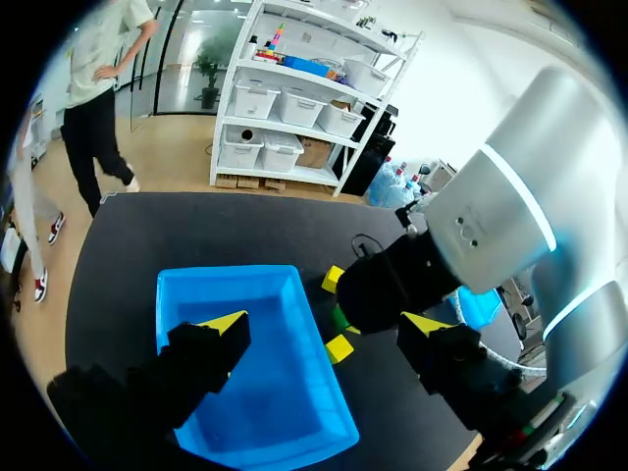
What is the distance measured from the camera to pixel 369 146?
5.367ft

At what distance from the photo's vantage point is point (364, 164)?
1.775 metres

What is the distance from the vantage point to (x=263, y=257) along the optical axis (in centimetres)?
32.9

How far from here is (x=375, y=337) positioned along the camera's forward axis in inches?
12.08

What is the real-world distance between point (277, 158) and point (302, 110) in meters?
0.405

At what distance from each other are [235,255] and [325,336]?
0.185 metres

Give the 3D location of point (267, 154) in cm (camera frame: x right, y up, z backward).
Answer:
(-40.5, 61.7, -136.8)

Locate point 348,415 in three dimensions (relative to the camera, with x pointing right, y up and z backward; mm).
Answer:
(27, -184, -157)

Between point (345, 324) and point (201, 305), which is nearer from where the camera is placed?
point (201, 305)

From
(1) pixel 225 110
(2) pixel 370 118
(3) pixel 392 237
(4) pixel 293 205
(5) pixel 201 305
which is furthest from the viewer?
(2) pixel 370 118

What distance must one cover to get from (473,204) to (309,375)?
246 mm

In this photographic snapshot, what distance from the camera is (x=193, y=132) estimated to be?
1767 mm

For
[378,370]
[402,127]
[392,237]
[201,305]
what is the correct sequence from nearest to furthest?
[201,305] → [378,370] → [392,237] → [402,127]

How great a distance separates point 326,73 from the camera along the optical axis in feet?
3.435

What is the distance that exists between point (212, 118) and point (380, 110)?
222.1 cm

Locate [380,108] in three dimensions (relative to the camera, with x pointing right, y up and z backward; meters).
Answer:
(0.432, 0.999, -1.299)

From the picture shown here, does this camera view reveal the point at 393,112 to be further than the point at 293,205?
Yes

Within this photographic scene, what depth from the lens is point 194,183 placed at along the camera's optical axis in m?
1.324

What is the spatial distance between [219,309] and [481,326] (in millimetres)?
532

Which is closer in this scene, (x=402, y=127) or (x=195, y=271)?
(x=195, y=271)

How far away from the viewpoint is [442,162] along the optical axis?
2.422 meters

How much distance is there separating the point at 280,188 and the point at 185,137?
1315mm

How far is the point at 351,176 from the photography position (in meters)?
1.848
